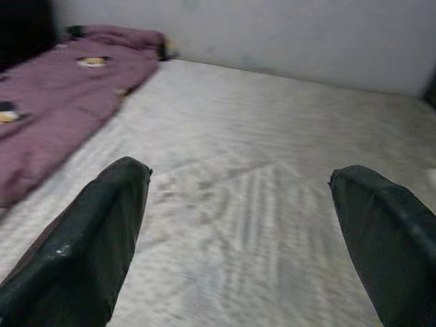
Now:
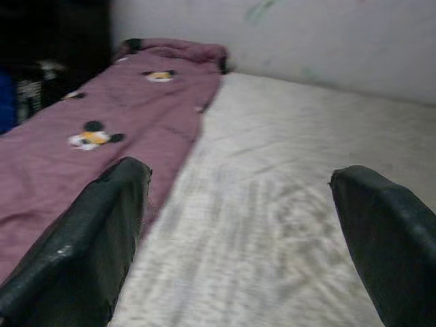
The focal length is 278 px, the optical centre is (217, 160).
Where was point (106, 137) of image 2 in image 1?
[15, 116]
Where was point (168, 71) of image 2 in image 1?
[103, 57]
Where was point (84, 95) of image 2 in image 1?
[7, 78]
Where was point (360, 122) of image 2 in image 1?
[286, 105]
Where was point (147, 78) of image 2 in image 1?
[79, 63]
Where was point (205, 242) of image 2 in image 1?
hidden
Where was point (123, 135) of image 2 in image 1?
[32, 115]
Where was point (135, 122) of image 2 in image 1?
[50, 103]
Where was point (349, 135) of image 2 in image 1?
[268, 116]
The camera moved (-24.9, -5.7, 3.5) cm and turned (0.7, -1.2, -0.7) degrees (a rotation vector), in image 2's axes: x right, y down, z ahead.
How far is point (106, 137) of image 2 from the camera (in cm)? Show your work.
In image 1: (15, 116)
Lens distortion: small
Without the rotation = (15, 116) rotated by (-0.7, 1.2, 0.7) degrees = (25, 118)
Disparity in x = 25 - 106 = -81 px
Pixels from centre = 25 - 217 = -192 px
Depth = (focal length * move right - pixels from centre * move ahead) / disparity = (278 * (-24.9) - (-192) * 3.5) / (-81) = (-6922.2 - (-672)) / (-81) = -6250.2 / (-81) = 77.2 cm
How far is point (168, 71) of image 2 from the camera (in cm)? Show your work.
In image 1: (103, 57)
Lens distortion: small
Without the rotation = (103, 57) rotated by (-0.7, 1.2, 0.7) degrees = (111, 60)
Disparity in x = 111 - 168 = -57 px
Pixels from centre = 111 - 217 = -106 px
Depth = (focal length * move right - pixels from centre * move ahead) / disparity = (278 * (-24.9) - (-106) * 3.5) / (-57) = (-6922.2 - (-371)) / (-57) = -6551.2 / (-57) = 114.9 cm
